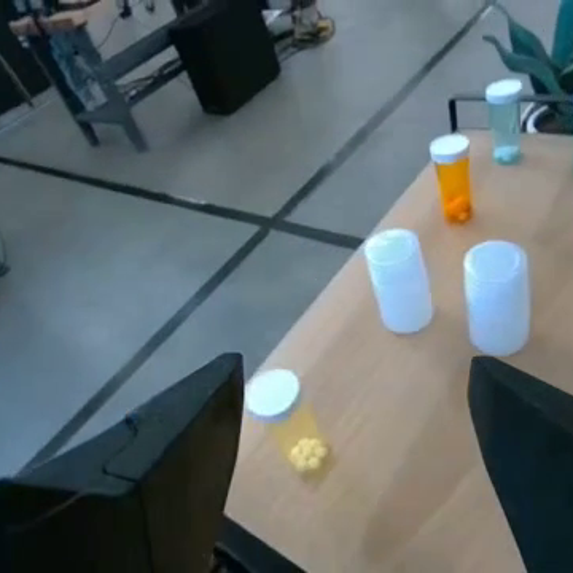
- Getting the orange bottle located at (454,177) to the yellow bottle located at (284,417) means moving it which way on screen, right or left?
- Left
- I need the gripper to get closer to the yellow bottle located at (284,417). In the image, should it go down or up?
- Down
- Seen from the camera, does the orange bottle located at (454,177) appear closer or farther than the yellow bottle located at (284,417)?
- Farther
